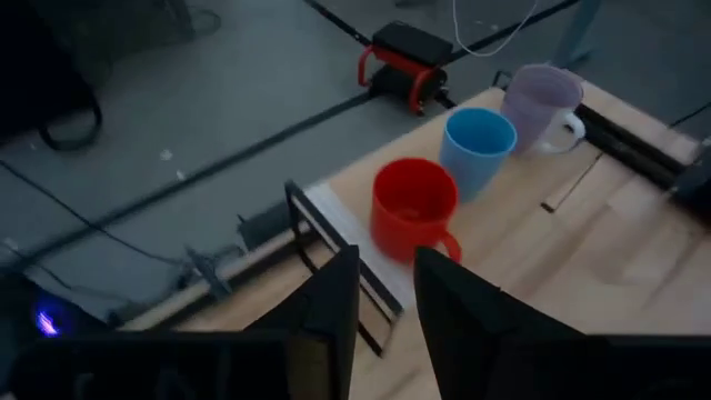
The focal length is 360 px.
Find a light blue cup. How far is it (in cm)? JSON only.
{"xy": [480, 132], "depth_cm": 43.3}
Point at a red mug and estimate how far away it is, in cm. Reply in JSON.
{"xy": [413, 185], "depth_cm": 39.5}
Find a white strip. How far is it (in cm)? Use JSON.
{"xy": [393, 272], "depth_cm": 39.9}
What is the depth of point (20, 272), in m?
1.35
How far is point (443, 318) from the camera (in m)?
0.08
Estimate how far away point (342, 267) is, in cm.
8.8
